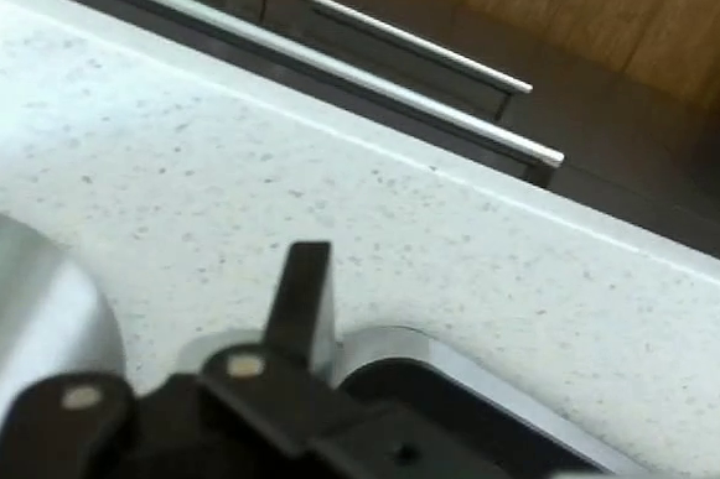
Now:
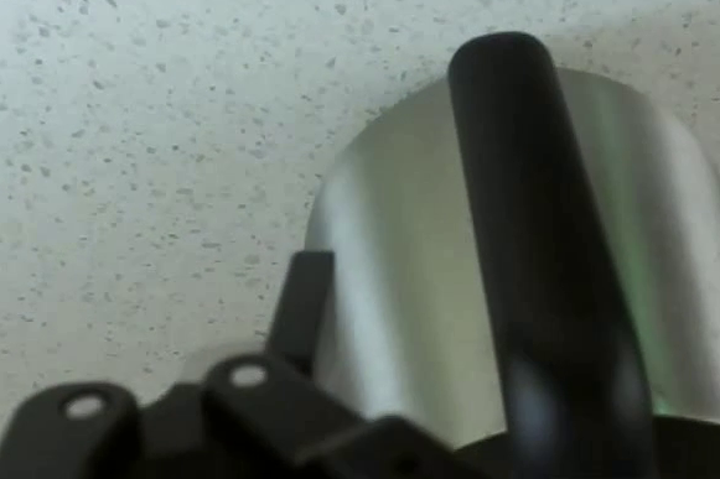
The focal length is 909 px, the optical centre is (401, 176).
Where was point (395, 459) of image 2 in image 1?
on the gripper
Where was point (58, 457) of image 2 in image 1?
on the gripper
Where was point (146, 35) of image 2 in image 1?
out of view
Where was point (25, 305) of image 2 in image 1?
out of view
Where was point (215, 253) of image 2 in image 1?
out of view
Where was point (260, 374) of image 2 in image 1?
on the gripper
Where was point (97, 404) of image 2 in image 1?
on the gripper
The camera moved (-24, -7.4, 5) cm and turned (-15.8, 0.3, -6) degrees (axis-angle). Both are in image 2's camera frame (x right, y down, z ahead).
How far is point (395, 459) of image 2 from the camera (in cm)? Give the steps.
Same point in image 1: it moves with the camera, so can't triangulate
Estimated depth: about 9.2 cm
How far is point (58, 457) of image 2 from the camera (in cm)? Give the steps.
Same point in image 1: it moves with the camera, so can't triangulate
Estimated depth: about 9.8 cm
